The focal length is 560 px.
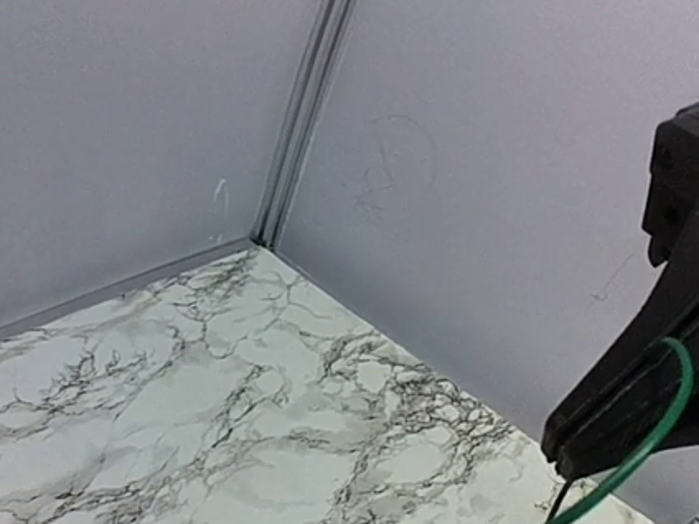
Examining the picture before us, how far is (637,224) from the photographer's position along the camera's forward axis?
0.537m

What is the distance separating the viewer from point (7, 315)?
51.4cm

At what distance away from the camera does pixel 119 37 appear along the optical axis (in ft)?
1.537

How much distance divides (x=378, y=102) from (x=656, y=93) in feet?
1.105

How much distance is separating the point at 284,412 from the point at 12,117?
0.381 m

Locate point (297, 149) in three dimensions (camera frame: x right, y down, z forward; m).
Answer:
(-0.072, -0.156, 0.761)

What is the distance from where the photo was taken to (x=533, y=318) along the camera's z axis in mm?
636

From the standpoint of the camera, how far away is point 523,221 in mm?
615

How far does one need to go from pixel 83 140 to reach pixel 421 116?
15.18 inches

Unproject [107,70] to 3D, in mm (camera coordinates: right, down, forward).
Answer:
(-231, -185, 479)

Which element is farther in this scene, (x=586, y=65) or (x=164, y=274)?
(x=164, y=274)

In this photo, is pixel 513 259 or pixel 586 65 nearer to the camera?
pixel 586 65

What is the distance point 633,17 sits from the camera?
482 millimetres

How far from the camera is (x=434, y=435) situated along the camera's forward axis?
570mm

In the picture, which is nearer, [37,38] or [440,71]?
[37,38]

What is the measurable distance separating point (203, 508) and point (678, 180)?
419mm

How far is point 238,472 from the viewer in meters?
0.459

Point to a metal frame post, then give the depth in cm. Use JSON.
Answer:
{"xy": [322, 58], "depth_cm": 69.4}

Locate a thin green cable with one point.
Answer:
(623, 470)
